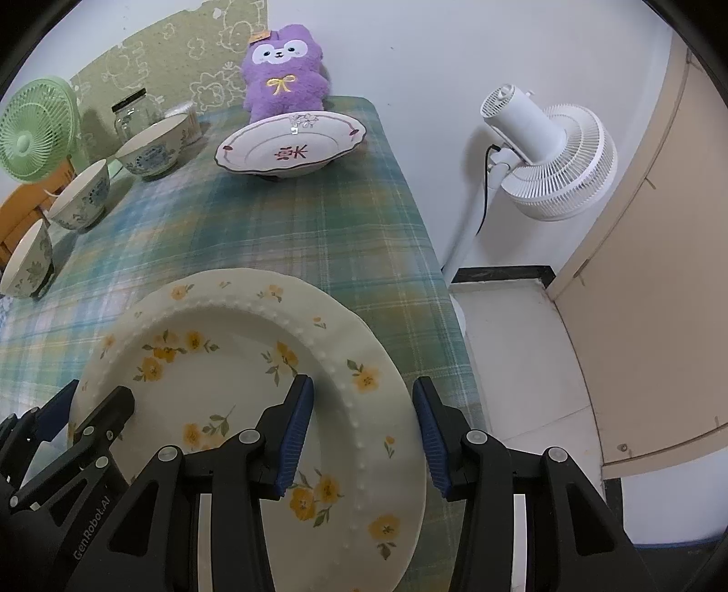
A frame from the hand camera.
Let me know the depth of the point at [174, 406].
12.6 centimetres.
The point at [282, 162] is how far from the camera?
27.7 centimetres.
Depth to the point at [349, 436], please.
10.1 centimetres.
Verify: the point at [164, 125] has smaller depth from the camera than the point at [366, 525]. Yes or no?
No.
